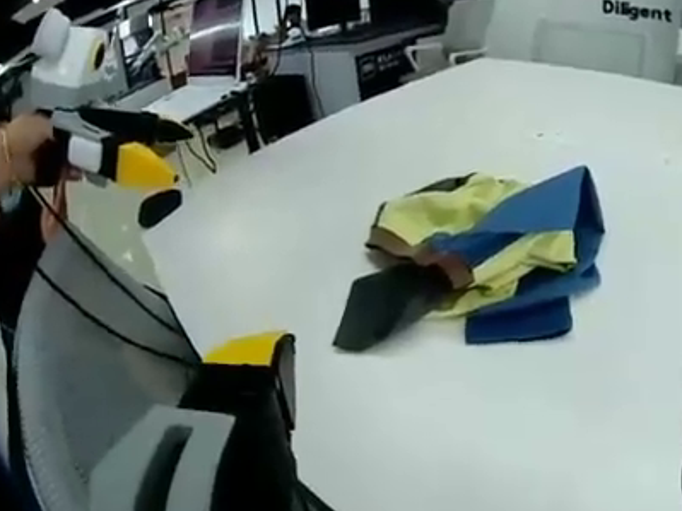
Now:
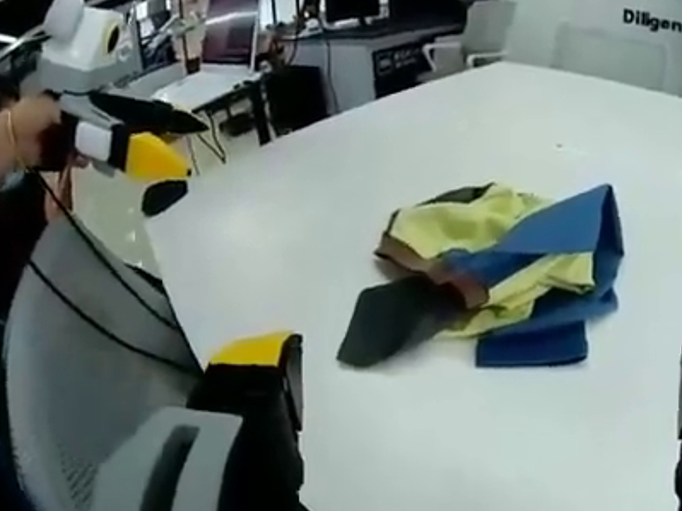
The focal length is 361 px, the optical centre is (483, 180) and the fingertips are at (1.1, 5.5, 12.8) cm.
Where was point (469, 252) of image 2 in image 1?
[451, 235]
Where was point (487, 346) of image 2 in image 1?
[475, 323]
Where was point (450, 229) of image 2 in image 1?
[434, 217]
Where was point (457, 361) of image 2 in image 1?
[447, 340]
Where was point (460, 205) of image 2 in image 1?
[444, 194]
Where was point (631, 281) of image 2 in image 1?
[613, 258]
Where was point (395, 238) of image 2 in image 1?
[383, 228]
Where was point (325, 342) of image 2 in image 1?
[322, 331]
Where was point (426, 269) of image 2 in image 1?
[412, 254]
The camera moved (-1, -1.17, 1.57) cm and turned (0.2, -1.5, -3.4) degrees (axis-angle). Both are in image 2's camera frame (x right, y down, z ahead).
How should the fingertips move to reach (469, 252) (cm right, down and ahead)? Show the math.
In image 1: (451, 235)
Lens distortion: small
With the camera's turn undone = (451, 235) rotated by (-0.2, 1.5, 3.4) degrees = (457, 234)
Parallax in y = 234 - 252 = -18 px
Pixels from centre = 234 - 180 = 54 px
Depth = (focal length * move down - pixels from centre * move ahead) / parallax = (361 * (-1.17) - 54 * 1.57) / (-18) = (-422.37 - 84.78) / (-18) = -507.15 / (-18) = 28.2 cm
Right of the camera = (x - centre x) * depth / focal length = (469 - 483) * 28.2 / 361 = -1.1 cm
Down from the camera = (y - centre y) * depth / focal length = (252 - 180) * 28.2 / 361 = 5.6 cm
From the fingertips = (right, down, depth) - fingertips = (-1.1, 5.6, 28.2) - (1.1, 5.5, 12.8) = (-2.2, 0.1, 15.4) cm
Would the fingertips close on that exact spot? no
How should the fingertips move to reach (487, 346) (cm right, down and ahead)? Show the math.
In image 1: (475, 323)
Lens distortion: too large to triangulate
Depth ~ 26.8 cm
Right of the camera ~ 0.3 cm
Down from the camera ~ 13.3 cm
From the fingertips = (right, down, depth) - fingertips = (0.3, 13.3, 26.8) - (1.1, 5.5, 12.8) = (-0.8, 7.8, 14.0) cm
Would the fingertips close on that exact spot? no
